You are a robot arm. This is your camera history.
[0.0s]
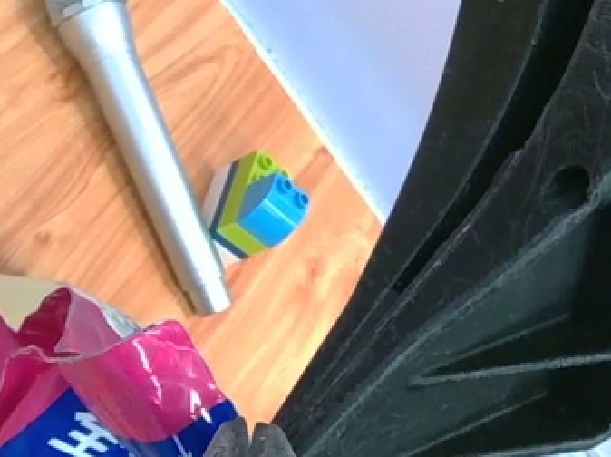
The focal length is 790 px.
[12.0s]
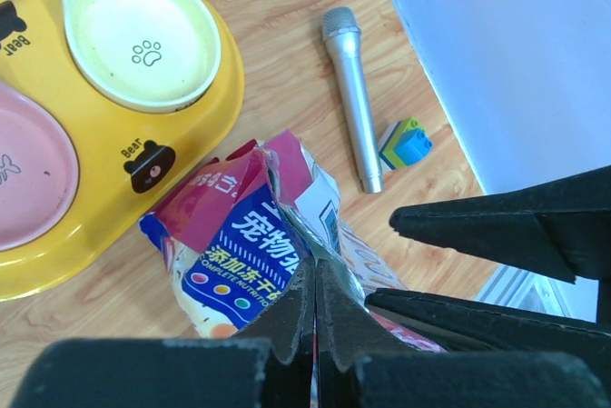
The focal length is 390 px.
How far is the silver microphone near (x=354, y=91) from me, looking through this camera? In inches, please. ~19 inches.
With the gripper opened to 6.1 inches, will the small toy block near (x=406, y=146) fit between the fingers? Yes.
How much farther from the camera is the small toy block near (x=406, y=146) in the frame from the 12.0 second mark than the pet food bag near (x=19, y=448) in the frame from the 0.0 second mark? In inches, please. 11 inches.
